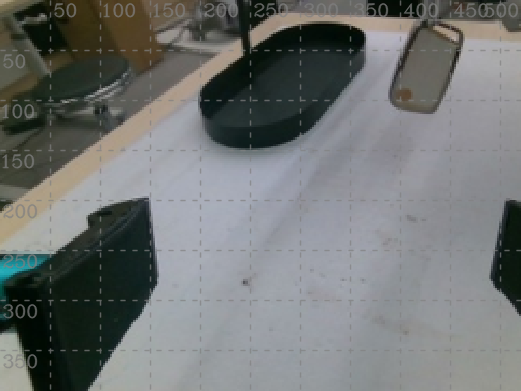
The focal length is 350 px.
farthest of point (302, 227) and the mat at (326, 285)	Point (302, 227)
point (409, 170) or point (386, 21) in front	Point (409, 170)
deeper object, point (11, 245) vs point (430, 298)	Point (11, 245)
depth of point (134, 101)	196.9 cm
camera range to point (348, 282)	25.8 cm
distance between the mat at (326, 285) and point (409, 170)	14.8 cm
